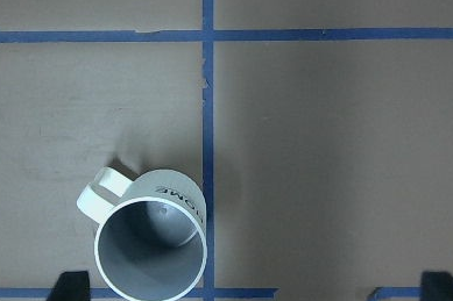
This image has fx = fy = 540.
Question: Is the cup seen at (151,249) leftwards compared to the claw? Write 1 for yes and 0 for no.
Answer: 1

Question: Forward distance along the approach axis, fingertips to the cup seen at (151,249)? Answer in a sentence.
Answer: Looking down the gripper's axis, the fingertips are behind the cup seen at (151,249) by 12.3 in.

